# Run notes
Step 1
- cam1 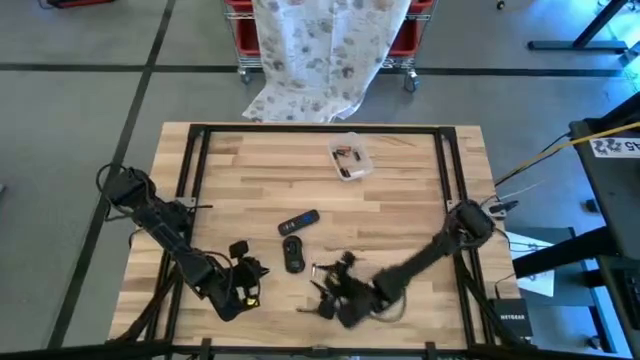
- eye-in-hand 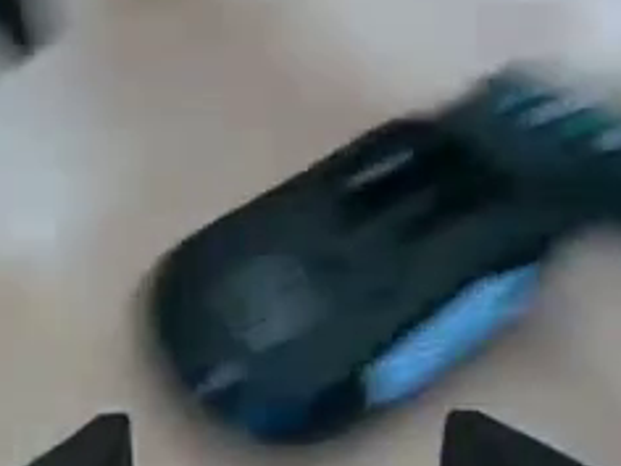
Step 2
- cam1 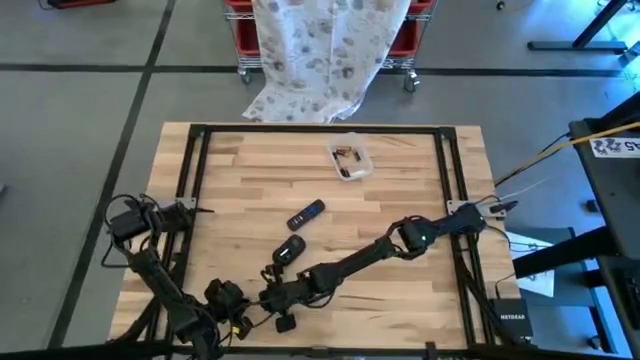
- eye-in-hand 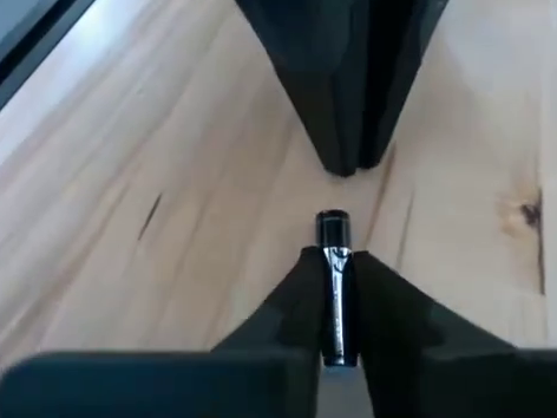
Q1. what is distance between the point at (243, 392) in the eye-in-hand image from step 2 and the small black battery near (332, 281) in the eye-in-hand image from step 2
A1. 0.063 m

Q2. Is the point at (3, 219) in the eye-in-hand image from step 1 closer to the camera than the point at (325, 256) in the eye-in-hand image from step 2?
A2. nope

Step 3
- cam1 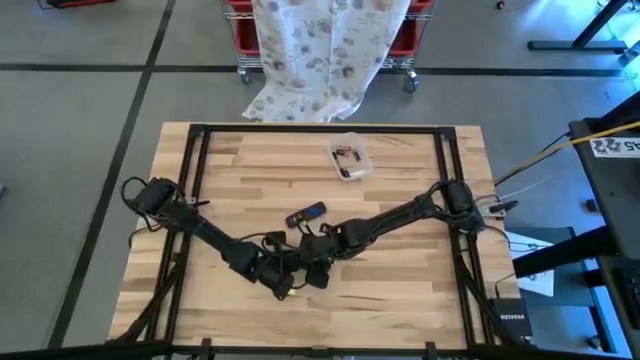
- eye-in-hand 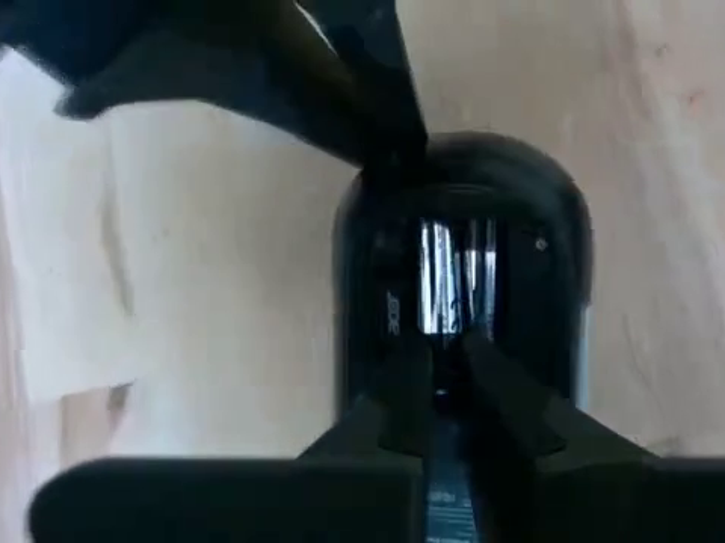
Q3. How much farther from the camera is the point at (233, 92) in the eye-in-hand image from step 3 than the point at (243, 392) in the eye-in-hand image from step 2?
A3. 0.062 m

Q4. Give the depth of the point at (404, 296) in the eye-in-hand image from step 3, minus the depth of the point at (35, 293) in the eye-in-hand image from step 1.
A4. -0.110 m

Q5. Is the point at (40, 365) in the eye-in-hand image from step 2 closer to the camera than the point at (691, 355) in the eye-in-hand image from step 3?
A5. yep

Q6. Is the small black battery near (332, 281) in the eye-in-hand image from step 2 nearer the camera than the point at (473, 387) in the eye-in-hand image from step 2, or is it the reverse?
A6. the point at (473, 387) in the eye-in-hand image from step 2

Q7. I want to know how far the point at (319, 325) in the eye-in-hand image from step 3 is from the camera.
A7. 0.148 m

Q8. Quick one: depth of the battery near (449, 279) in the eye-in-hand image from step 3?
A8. 0.111 m

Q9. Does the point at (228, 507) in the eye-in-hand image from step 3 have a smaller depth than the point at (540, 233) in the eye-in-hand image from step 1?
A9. yep

